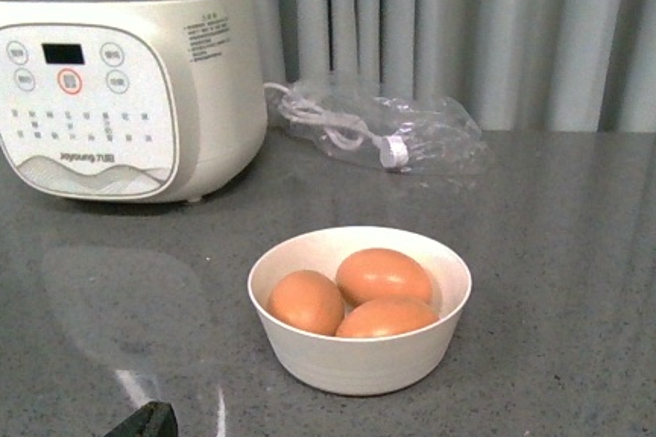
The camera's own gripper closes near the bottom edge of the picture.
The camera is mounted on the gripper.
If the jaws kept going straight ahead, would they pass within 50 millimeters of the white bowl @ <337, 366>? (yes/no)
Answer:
No.
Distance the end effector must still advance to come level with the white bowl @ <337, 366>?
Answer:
156 millimeters.
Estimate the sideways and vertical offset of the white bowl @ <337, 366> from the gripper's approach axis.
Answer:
Left by 20 millimeters / down by 110 millimeters.
